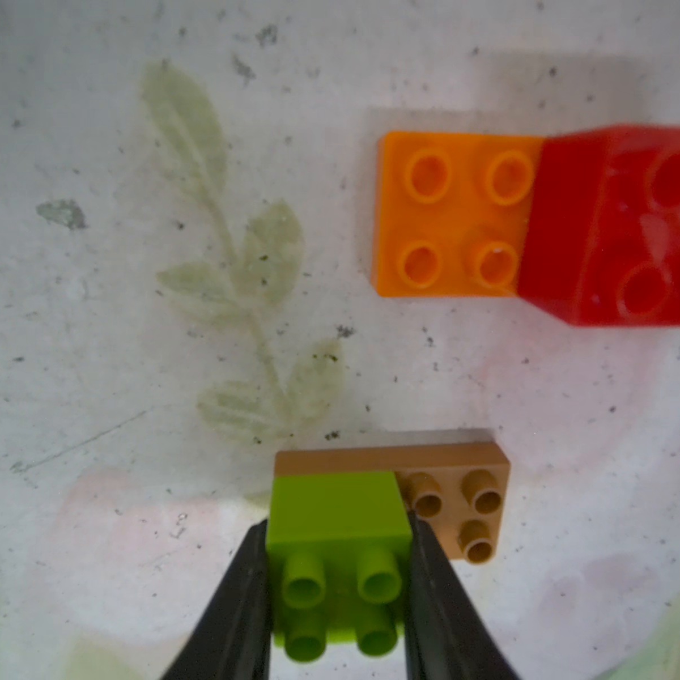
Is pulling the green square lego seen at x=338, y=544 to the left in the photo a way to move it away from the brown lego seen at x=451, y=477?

yes

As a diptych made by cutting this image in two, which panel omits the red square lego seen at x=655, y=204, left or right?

left

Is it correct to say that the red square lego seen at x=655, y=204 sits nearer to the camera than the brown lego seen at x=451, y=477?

yes

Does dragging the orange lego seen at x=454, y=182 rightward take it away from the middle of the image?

yes

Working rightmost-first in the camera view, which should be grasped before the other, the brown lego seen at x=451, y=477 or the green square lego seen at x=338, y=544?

the brown lego

